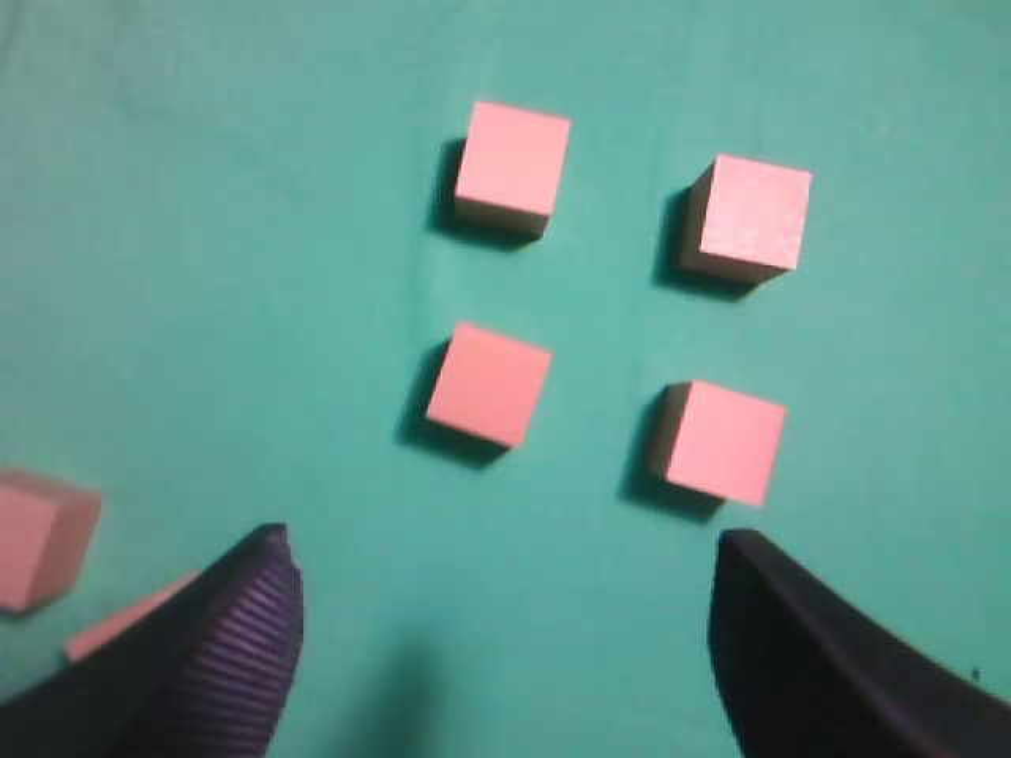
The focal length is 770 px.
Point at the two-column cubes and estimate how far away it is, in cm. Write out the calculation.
Position in the image: (490, 384)
Edges: (440, 370), (537, 403)
Apparent size = sqrt((537 - 440)**2 + (403 - 370)**2) = 102 px
Real size ~ 3.1 cm
Depth = focal length * real size / apparent size = 770 * 3.1 / 102 = 23.4 cm
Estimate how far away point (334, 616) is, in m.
0.255
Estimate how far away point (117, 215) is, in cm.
26.5
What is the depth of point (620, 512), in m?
0.260
